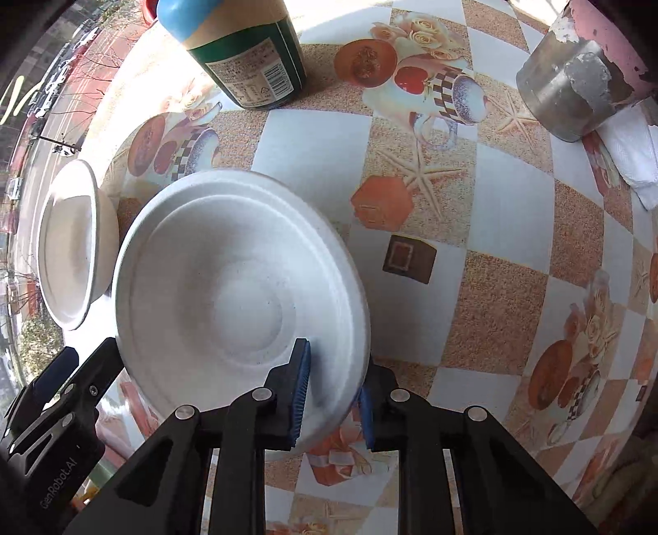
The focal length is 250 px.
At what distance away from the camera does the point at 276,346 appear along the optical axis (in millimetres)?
134

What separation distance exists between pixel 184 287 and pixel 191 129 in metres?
0.12

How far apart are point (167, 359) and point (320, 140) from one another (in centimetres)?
15.8

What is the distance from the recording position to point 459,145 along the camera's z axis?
12.2 centimetres

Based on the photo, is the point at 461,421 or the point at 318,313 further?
the point at 318,313

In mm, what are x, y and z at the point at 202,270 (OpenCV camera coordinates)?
(-72, -5, 129)

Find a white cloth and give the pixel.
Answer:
(629, 157)

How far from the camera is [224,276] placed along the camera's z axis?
0.435 ft

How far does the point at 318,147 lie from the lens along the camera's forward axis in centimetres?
13.4

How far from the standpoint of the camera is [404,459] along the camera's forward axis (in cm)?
5.0

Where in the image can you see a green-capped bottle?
[243, 50]

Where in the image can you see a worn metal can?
[584, 78]

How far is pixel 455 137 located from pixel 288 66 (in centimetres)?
10.6

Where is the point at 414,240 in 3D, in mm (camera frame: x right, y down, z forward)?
(45, -21, 131)

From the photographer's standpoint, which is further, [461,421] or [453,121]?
[453,121]

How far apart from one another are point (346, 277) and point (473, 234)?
3.53 inches

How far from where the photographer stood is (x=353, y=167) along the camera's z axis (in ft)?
0.43

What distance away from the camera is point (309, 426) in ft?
0.30

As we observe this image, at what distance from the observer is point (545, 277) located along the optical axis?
0.390 feet
